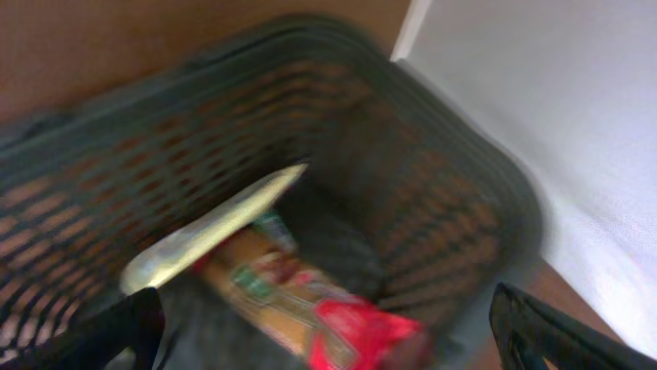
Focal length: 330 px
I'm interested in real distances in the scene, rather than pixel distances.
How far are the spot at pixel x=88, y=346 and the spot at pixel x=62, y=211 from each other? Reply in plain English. About 276 millimetres apart.
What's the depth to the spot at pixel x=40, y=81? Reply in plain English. Approximately 269 millimetres.
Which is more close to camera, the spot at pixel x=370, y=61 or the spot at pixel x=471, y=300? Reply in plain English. The spot at pixel x=471, y=300 is the nearer one.
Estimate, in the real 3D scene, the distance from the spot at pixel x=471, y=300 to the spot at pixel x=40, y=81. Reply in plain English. Close to 373 millimetres.
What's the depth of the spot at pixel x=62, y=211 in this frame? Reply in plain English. 278 millimetres or so.
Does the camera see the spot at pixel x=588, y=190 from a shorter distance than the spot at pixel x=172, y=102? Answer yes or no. No.
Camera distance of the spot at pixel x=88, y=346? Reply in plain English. Maybe 66 millimetres.
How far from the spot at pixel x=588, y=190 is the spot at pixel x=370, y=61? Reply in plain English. approx 382 millimetres
